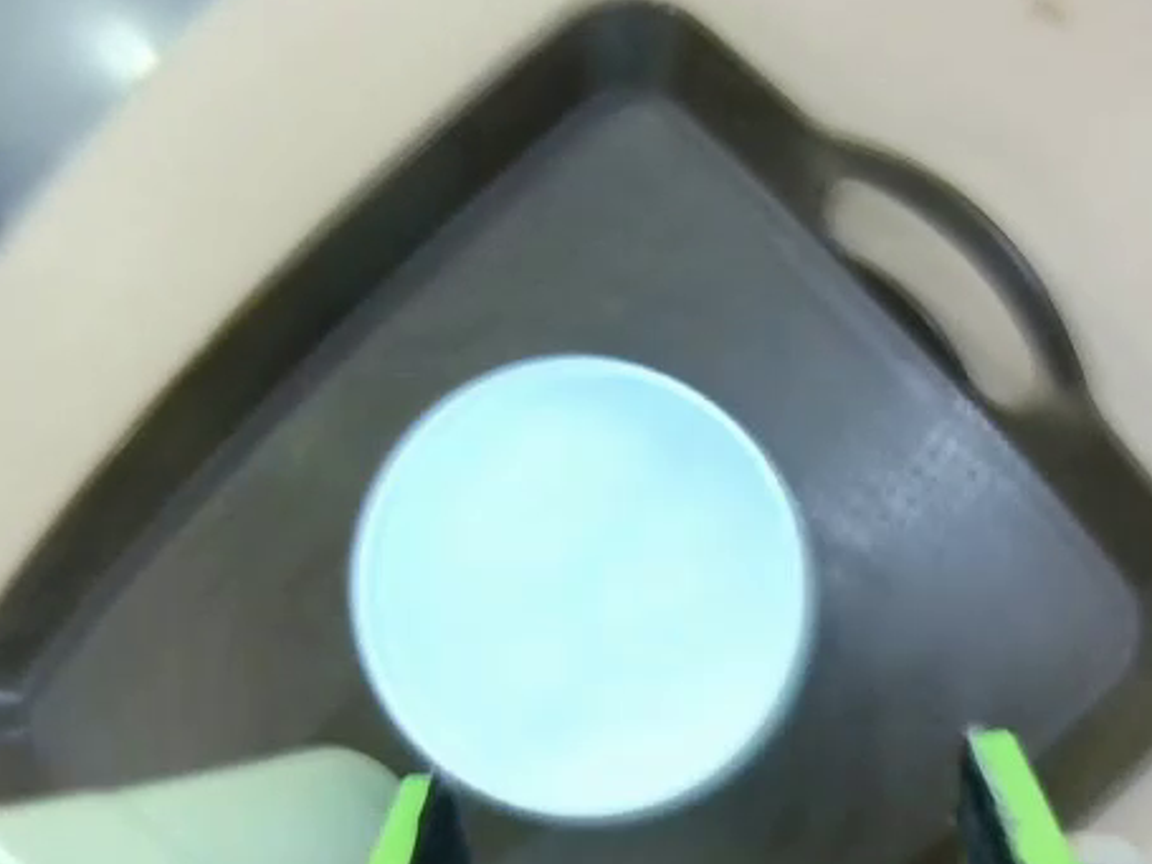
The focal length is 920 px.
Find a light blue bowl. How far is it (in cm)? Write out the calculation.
Pixel: (583, 568)
Edges: (415, 425), (747, 756)
Size in pixels = sqrt((747 - 415)**2 + (756 - 425)**2) = 469 px
Actual size ~ 11.4 cm
Depth = focal length * actual size / size in pixels = 920 * 11.4 / 469 = 22.4 cm
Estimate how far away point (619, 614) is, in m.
0.215
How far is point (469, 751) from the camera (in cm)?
21.7
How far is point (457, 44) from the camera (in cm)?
30.0
